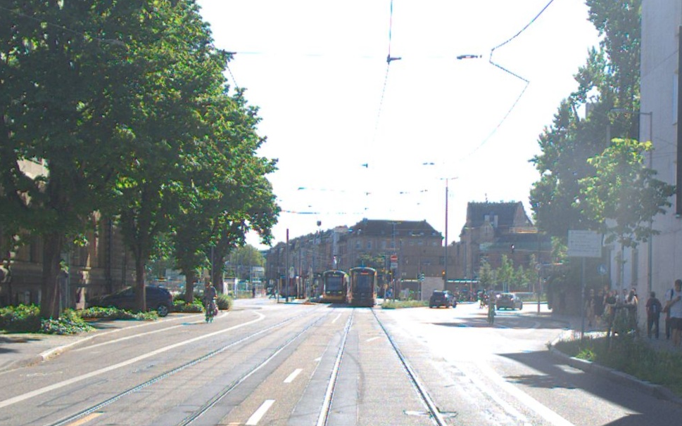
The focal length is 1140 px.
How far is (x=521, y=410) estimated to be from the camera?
15341 mm

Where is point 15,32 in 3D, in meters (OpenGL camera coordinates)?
(-9.94, 5.23, -35.94)

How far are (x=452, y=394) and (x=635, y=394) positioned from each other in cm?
357

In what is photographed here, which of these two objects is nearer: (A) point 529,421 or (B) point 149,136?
(A) point 529,421

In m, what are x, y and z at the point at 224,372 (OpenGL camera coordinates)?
(-2.16, -2.86, -21.29)

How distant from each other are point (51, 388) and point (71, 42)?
23545 millimetres

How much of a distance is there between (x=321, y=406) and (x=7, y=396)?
536 centimetres

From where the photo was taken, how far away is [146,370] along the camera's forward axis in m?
22.4

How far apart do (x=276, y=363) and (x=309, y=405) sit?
9.29 m

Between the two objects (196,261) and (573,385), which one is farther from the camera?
(196,261)

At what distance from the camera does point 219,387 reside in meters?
18.2

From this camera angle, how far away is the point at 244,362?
2461 centimetres

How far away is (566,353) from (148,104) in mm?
16729

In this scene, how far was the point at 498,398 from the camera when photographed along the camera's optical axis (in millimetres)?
16582

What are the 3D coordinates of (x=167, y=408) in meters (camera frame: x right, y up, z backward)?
(-2.31, -2.48, -15.21)

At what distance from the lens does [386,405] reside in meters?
15.6

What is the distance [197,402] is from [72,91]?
2087 centimetres

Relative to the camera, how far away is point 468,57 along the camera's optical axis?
20.9 meters

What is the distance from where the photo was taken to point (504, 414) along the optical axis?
14.7 metres

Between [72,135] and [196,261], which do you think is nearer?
[72,135]

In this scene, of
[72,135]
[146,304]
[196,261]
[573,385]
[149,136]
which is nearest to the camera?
[573,385]

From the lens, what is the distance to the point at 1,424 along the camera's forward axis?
45.0 ft

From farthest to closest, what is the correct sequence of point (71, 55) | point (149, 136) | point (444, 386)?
point (71, 55) > point (149, 136) > point (444, 386)
